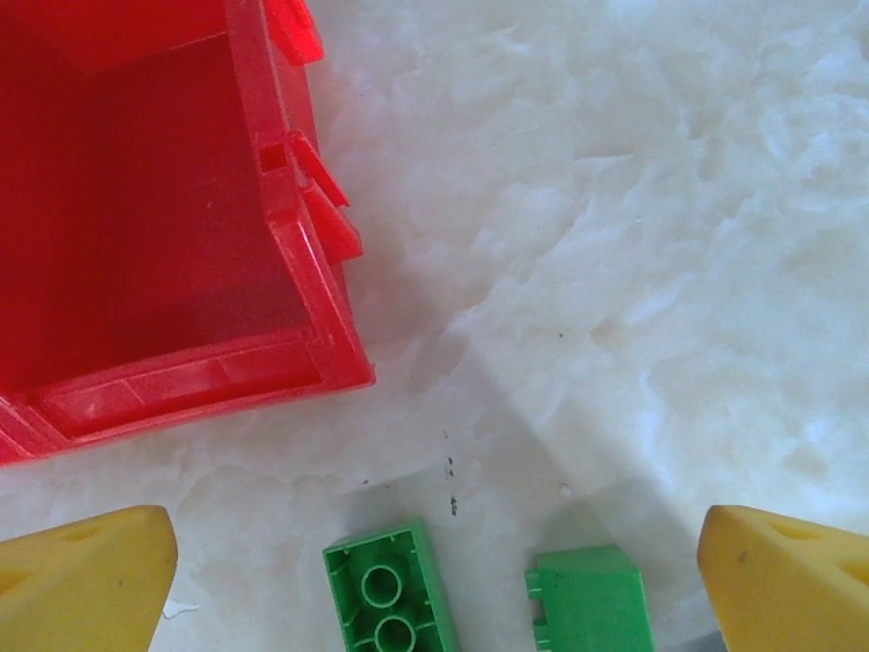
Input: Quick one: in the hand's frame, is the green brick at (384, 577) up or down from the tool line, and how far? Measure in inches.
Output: 3.2 inches down
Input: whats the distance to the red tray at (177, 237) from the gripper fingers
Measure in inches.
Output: 7.2 inches
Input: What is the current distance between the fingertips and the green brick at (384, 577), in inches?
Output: 3.9 inches
